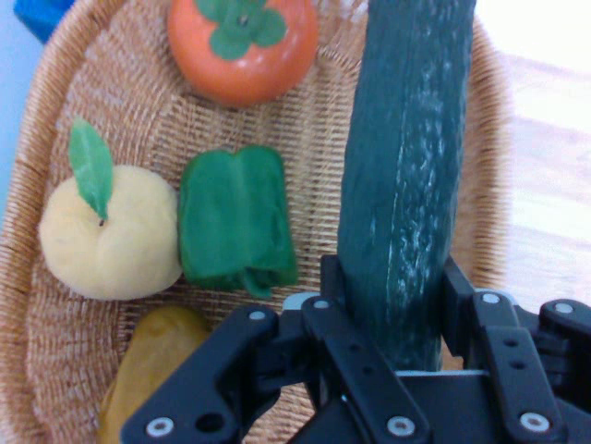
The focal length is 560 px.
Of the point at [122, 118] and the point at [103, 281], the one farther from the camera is the point at [122, 118].
